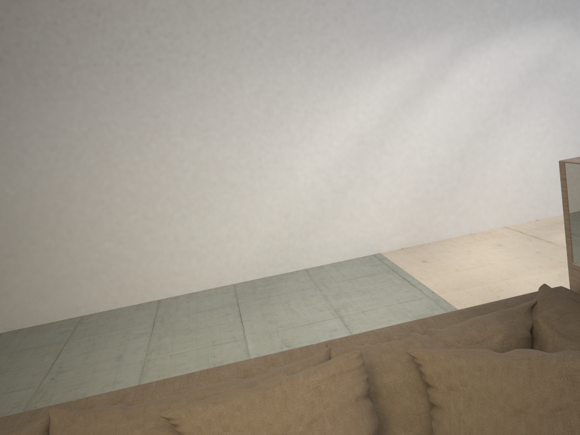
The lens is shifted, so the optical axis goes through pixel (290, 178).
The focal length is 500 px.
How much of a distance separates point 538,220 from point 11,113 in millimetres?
4340

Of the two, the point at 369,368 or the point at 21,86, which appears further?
the point at 21,86

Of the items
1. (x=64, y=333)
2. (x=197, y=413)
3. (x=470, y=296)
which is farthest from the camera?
(x=64, y=333)

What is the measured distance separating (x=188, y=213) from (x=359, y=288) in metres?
1.42

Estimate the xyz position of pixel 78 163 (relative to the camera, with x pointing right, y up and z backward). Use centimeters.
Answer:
(-157, 10, -371)

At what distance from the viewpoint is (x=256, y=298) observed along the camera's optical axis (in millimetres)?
3611

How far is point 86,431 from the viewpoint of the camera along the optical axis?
114cm

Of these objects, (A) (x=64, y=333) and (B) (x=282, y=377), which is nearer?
(B) (x=282, y=377)

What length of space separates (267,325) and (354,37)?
2.30 metres

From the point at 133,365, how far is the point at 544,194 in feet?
11.8

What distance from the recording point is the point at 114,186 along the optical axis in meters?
3.77

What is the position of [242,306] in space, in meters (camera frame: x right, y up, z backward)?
(-0.33, -0.90, -3.49)

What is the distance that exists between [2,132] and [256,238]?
201 centimetres

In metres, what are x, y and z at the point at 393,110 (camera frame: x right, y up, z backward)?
(0.84, 0.55, -4.08)

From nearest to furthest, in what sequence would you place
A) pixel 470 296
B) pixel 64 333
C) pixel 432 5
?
pixel 470 296
pixel 64 333
pixel 432 5

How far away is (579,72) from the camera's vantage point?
14.2 ft

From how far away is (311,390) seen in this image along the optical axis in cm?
110

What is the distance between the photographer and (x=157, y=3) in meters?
3.68

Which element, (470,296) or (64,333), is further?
(64,333)

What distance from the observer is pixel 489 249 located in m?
3.85

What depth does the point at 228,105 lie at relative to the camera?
3.85m

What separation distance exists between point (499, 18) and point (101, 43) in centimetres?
317

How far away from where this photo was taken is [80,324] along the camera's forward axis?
3654 millimetres
